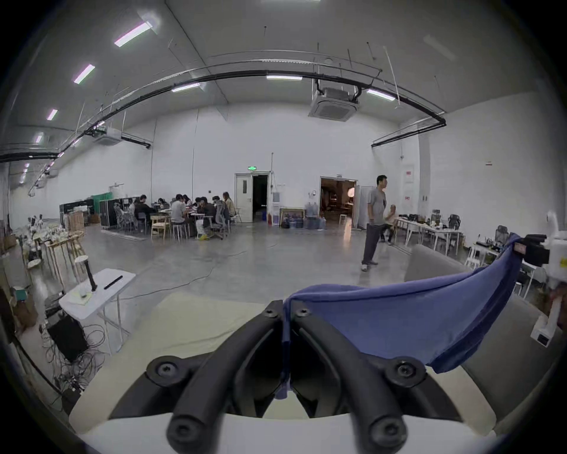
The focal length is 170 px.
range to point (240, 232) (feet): 18
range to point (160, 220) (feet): 14
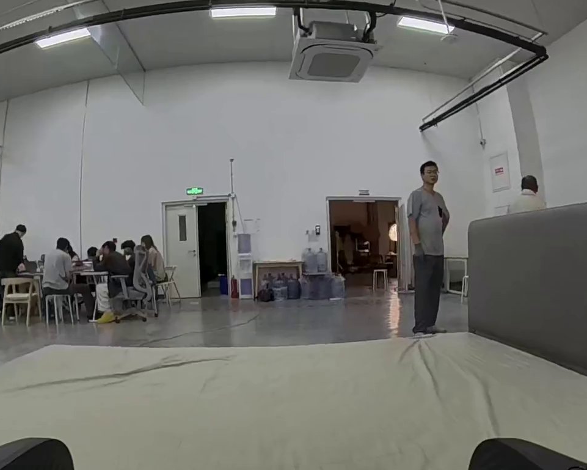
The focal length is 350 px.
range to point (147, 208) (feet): 23
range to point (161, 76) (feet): 23
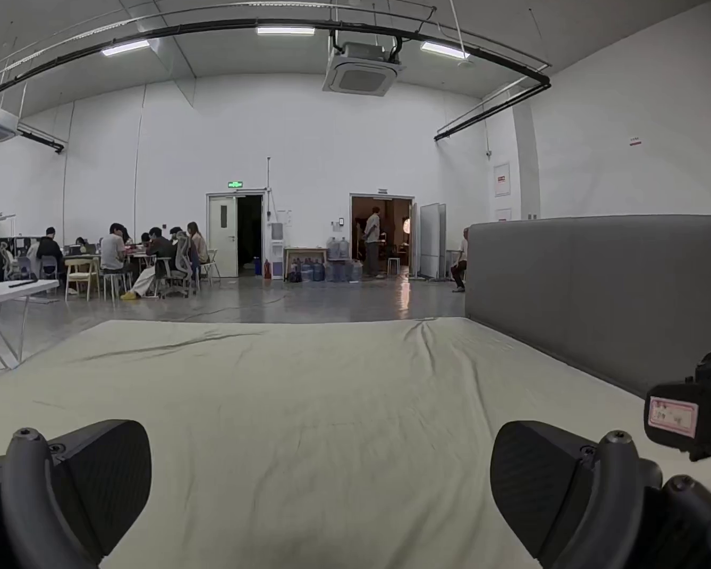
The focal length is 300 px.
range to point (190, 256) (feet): 15
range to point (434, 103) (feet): 24
